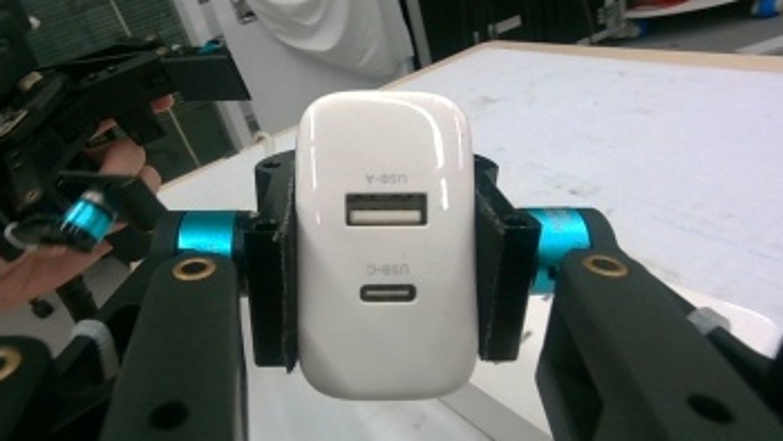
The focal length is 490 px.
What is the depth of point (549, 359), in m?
0.080
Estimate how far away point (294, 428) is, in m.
0.226
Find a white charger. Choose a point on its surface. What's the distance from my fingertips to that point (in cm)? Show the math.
Where the fingertips would meet: pixel (371, 244), depth ≈ 11.2 cm
White charger: pixel (388, 312), depth ≈ 9.3 cm
Forward = object depth − fingertip depth = 9.3 − 11.2 = -1.9 cm
Right of the fingertips ≈ 0.2 cm
Down from the fingertips ≈ 1.2 cm
Total distance = √(forward² + right² + down²) = √((-1.9)² + 0.2² + 1.2²) = 2.3 cm
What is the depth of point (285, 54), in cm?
180.7
